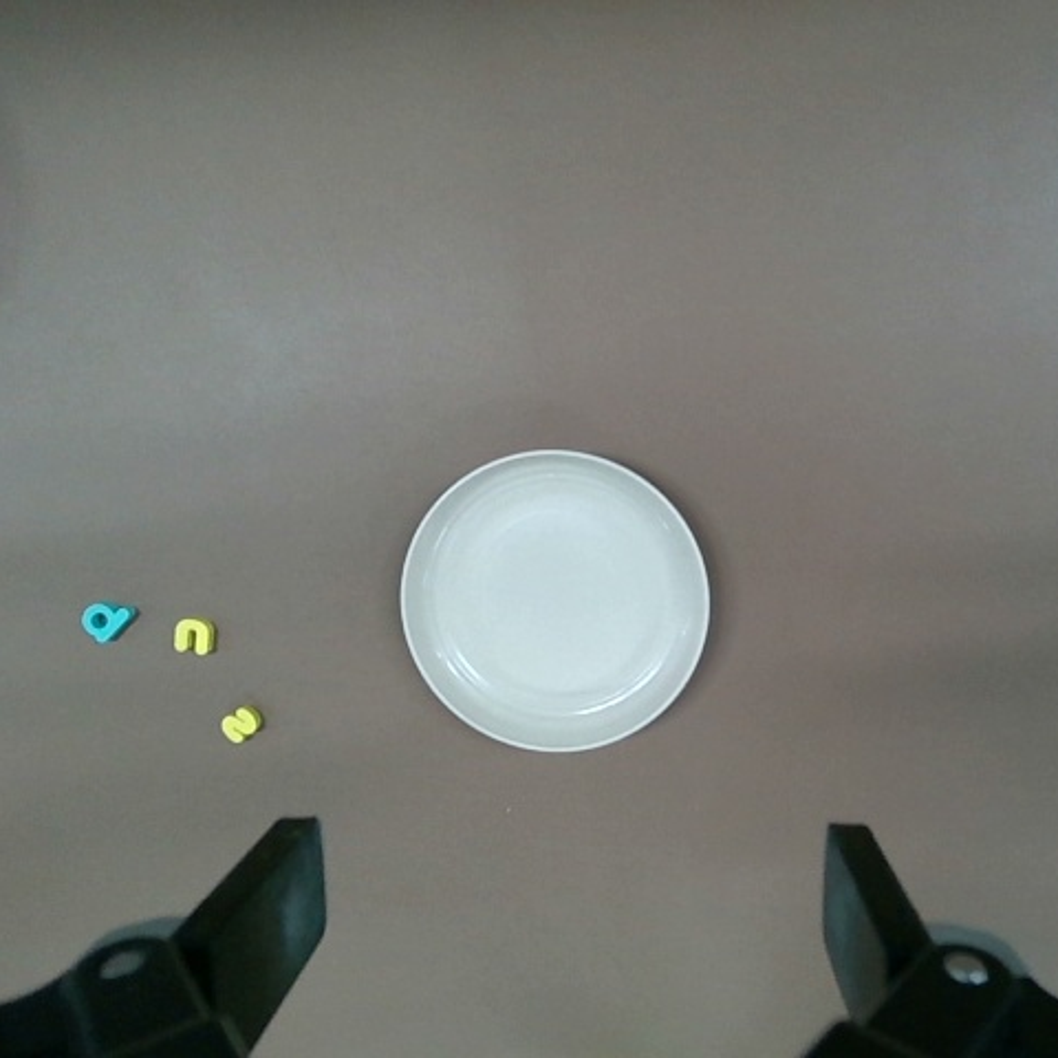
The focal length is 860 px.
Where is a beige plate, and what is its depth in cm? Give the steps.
Pixel: (556, 600)
Endpoints: (446, 492), (665, 710)
Apparent size = sqrt((665 - 446)^2 + (710 - 492)^2) = 309 px
Actual size ≈ 20.0 cm
Distance from the camera = focal length * actual size / apparent size = 860 * 20.0 / 309 = 55.7 cm
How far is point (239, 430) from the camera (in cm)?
56.5
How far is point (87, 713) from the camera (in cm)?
59.8
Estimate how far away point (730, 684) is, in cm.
57.6
